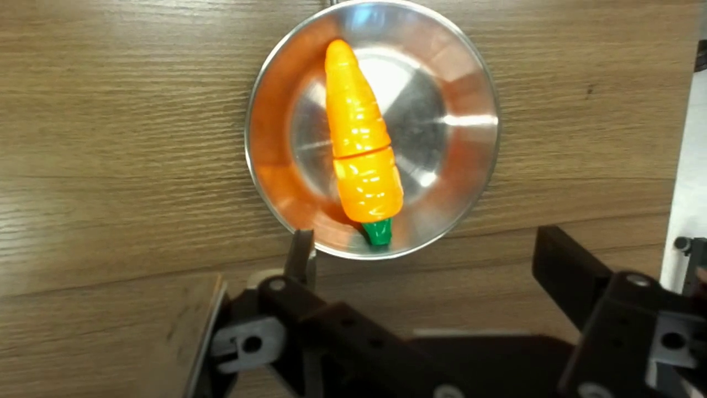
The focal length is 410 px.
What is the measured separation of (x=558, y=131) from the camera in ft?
0.86

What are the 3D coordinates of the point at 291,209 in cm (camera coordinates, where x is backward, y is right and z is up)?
(-22.7, -3.6, -0.5)

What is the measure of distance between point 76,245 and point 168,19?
5.52 inches

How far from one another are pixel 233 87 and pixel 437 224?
0.463 ft

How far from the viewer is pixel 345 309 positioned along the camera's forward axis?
0.10 metres

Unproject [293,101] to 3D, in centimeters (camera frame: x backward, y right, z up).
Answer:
(-22.8, -3.5, 5.6)

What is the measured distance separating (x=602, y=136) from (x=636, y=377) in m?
0.23

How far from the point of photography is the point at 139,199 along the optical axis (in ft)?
0.78

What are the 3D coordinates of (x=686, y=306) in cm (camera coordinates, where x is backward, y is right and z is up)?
(-11.2, 9.1, -2.9)

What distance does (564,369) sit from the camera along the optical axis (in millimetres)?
76

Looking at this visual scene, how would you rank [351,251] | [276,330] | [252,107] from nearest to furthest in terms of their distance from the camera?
[276,330], [252,107], [351,251]

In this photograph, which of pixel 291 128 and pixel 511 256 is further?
pixel 511 256

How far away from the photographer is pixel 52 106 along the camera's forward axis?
21.8cm

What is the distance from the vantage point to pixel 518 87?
25.1cm

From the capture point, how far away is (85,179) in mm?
230

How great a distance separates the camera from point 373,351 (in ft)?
0.27

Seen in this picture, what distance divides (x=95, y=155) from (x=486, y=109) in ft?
0.73

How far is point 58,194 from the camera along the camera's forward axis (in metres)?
0.23

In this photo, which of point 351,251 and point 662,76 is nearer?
point 351,251

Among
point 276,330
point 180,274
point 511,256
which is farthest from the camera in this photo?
point 511,256

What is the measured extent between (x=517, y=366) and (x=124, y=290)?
0.24 metres

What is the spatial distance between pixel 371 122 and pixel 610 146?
17.1 cm
